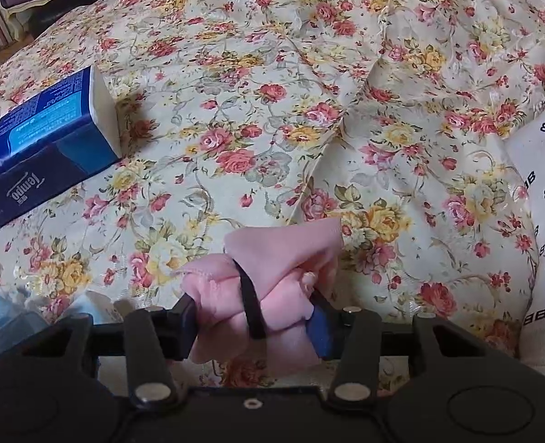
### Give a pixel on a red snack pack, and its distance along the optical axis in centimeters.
I can't tell, because I don't see any red snack pack.

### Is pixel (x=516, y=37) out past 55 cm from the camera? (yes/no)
no

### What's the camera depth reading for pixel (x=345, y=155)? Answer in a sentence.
Pixel (x=345, y=155) lies at roughly 22.4 cm from the camera.

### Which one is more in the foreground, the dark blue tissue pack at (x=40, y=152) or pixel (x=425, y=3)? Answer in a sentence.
Between the dark blue tissue pack at (x=40, y=152) and pixel (x=425, y=3), the one closer to the camera is the dark blue tissue pack at (x=40, y=152).

